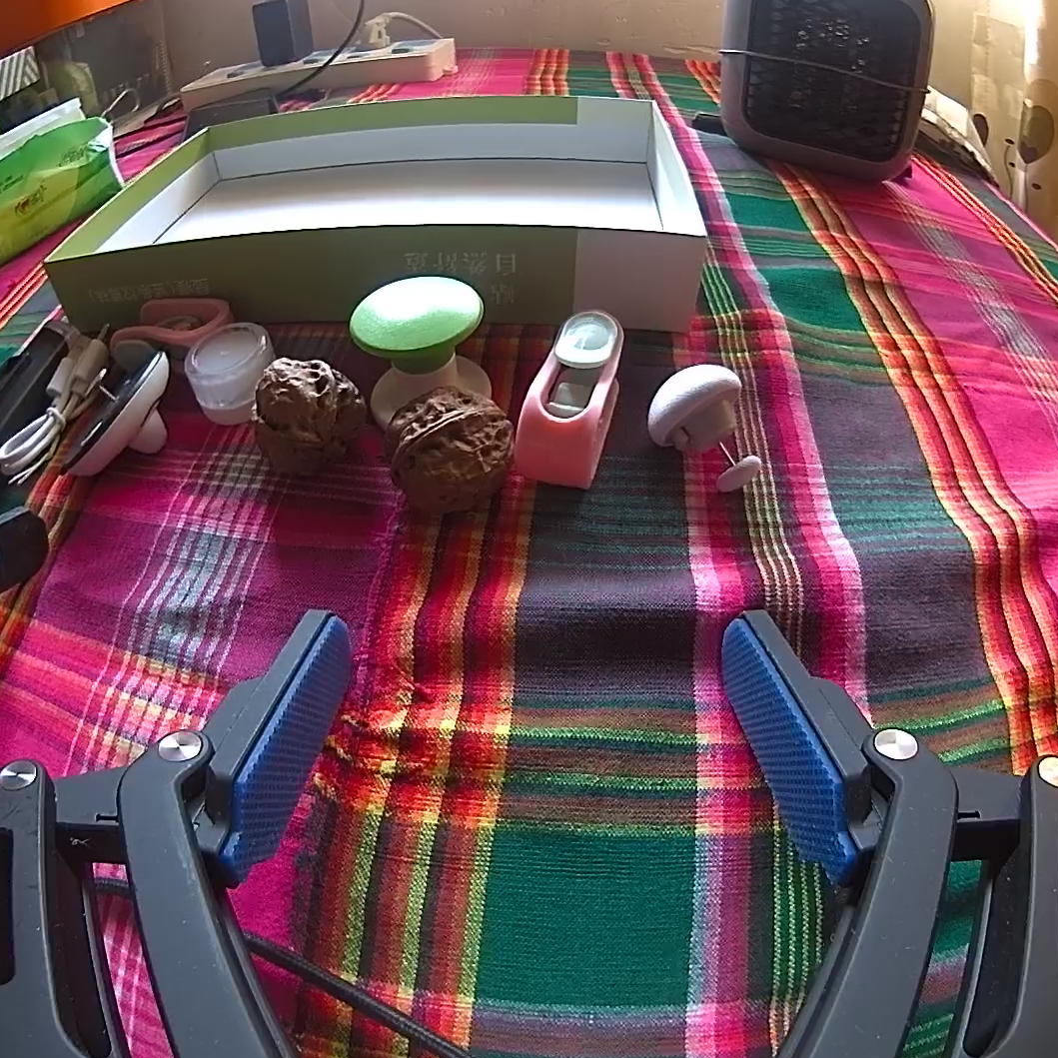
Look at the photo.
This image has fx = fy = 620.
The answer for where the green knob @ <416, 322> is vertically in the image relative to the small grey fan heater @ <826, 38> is down.
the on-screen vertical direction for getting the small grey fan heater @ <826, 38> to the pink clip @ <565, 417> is down
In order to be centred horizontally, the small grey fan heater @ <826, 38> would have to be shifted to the left.
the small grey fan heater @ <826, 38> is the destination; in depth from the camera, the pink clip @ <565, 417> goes farther
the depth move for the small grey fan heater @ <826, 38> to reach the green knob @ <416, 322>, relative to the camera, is closer
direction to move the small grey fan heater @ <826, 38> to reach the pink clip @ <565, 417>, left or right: left
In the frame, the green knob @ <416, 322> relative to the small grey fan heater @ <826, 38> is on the left.
